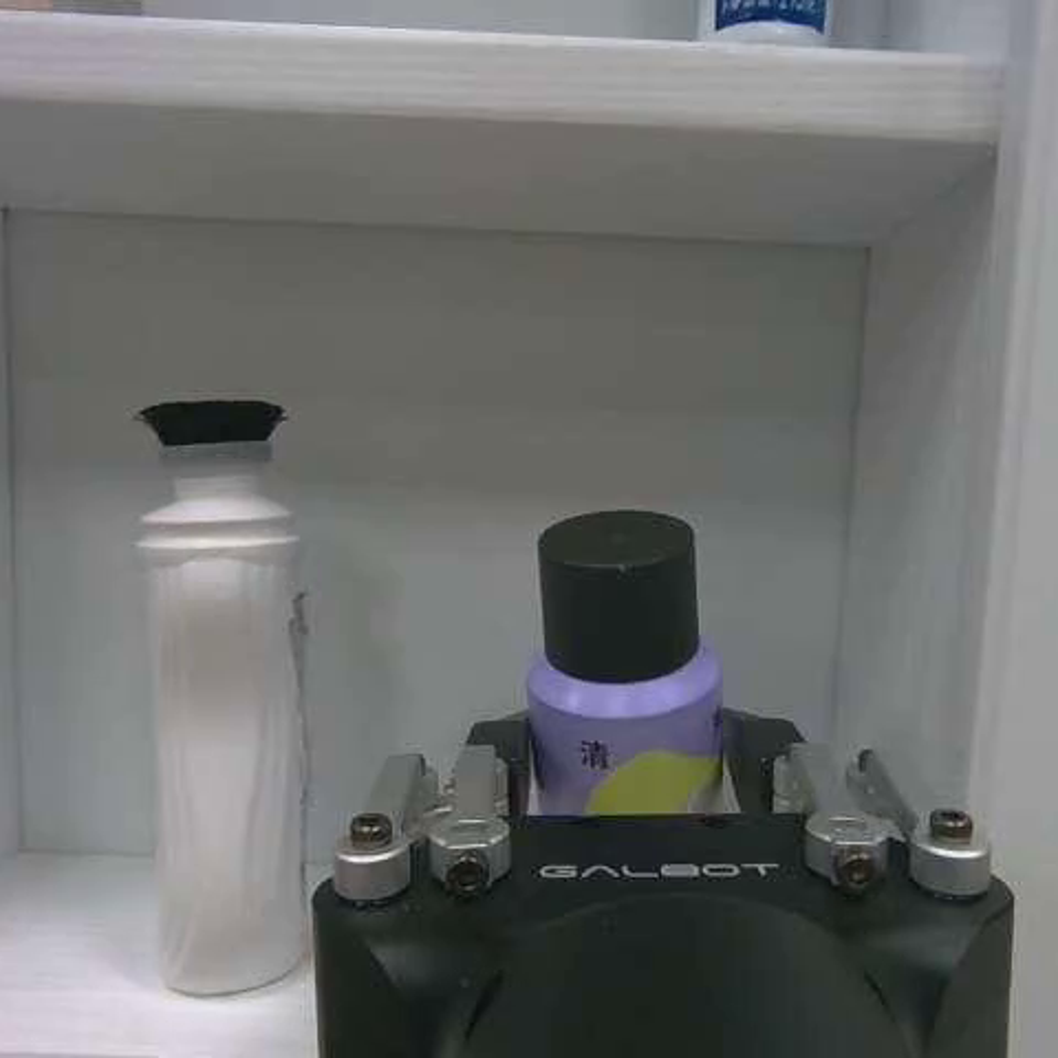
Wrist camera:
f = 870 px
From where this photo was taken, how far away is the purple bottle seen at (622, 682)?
18.9 cm
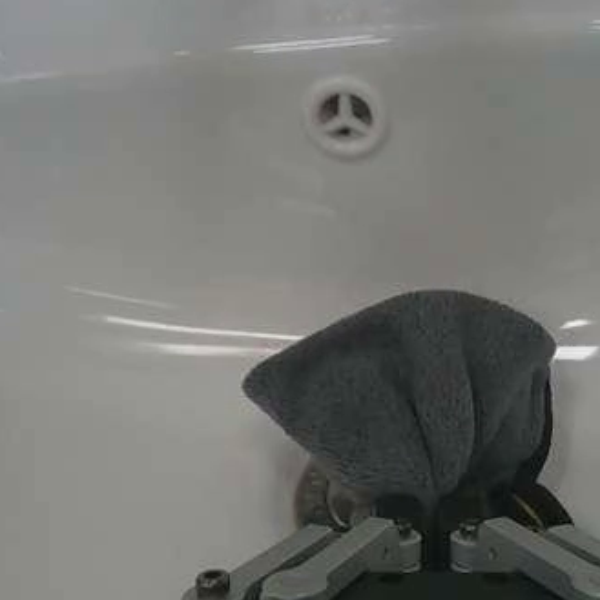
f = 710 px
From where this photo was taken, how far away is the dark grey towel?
18.0 cm
